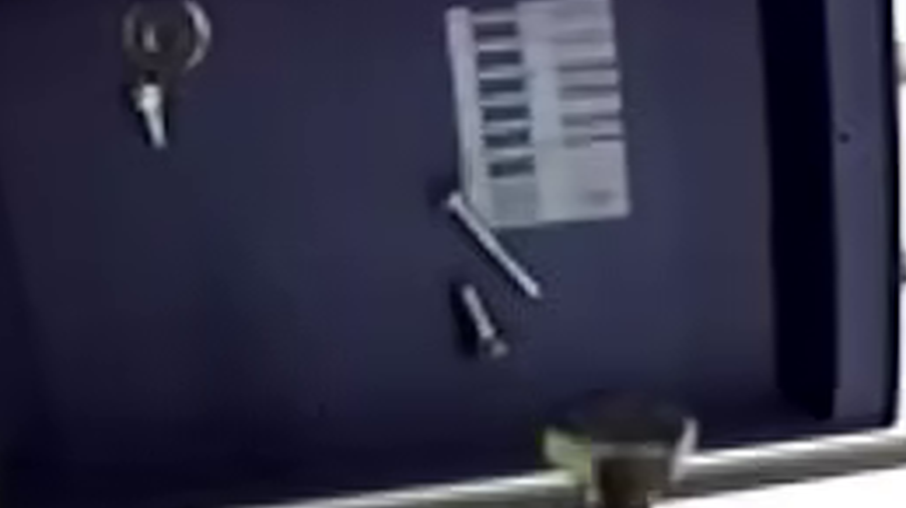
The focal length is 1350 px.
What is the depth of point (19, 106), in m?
0.284
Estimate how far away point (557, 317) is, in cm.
30.4
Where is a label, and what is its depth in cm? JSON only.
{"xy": [536, 117], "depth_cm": 28.6}
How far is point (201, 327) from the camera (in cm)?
30.5
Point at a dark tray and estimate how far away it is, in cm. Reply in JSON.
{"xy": [260, 299], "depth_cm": 30.2}
